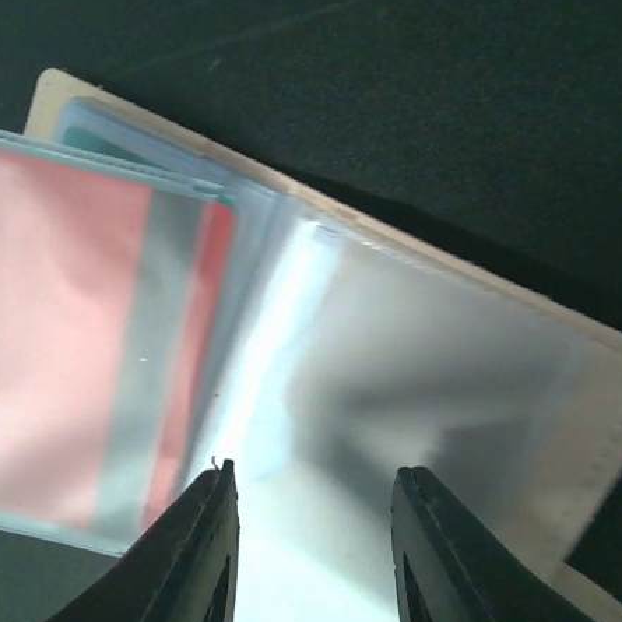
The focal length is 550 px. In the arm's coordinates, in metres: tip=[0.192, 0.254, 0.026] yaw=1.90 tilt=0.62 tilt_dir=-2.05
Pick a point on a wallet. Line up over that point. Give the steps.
Wallet: pixel (362, 354)
Where the gripper would land: (345, 473)
Error right in the picture: about 0.004 m
Error up in the picture: about 0.024 m
Picture right, in the arm's axes = (cos(yaw), sin(yaw)) = (cos(1.90), sin(1.90)) = (-0.323, 0.946)
Picture up, in the arm's axes = (-sin(yaw), cos(yaw)) = (-0.946, -0.323)
Move = error right * picture right + error up * picture up = 0.004 * (-0.323, 0.946) + 0.024 * (-0.946, -0.323) = (-0.024, -0.004) m
New position = tip + move = (0.192, 0.254) + (-0.024, -0.004) = (0.168, 0.250) m
Length of the move = sqrt((-0.024)^2 + (-0.004)^2) = 0.024 m
Lined up before moving (within 0.02 m)? 0.024 >= 0.02, so no
